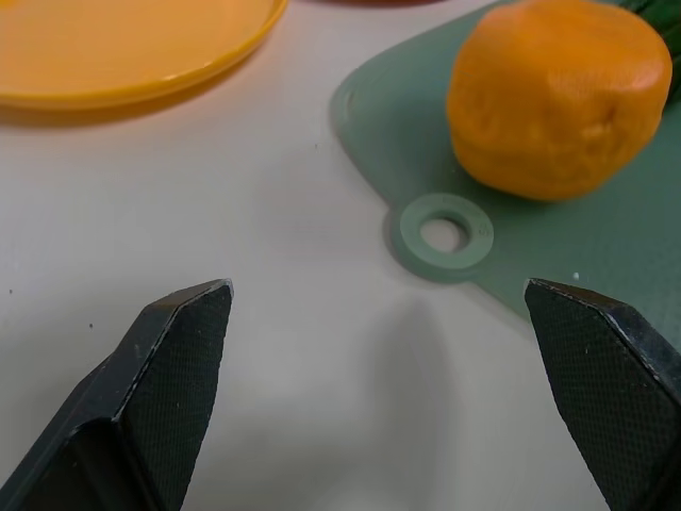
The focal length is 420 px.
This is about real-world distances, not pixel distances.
Kindly provide the distance between pixel (185,72) and pixel (266,56).
=> Somewhere around 48 mm.
Kindly provide the distance between pixel (201,212) and pixel (331,105).
=> Somewhere around 84 mm.
Kindly provide the distance between pixel (327,233) and pixel (212,196).
=> Somewhere around 50 mm.
distance from camera to pixel (327,233)?
=> Somewhere near 160 mm.
Guess how far pixel (266,56) is from the lens.
=> Roughly 226 mm from the viewpoint.
Verify: pixel (185,72) has smaller depth from the camera than pixel (212,196).
=> No.
